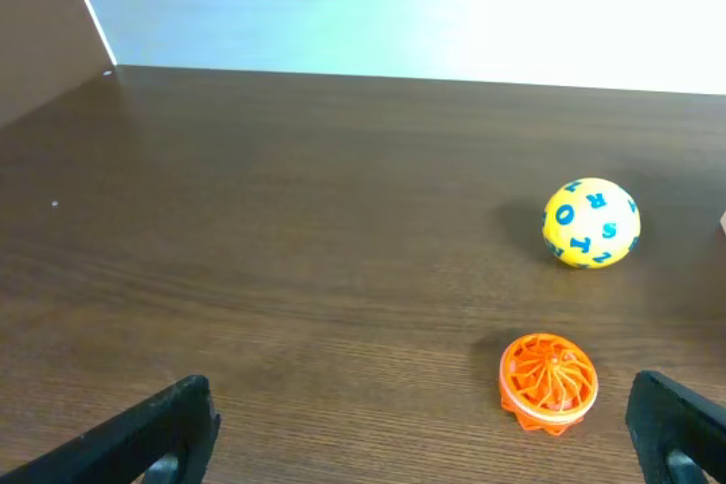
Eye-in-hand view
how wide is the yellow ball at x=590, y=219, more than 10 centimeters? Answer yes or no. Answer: No
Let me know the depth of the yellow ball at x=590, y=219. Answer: 0.285 meters
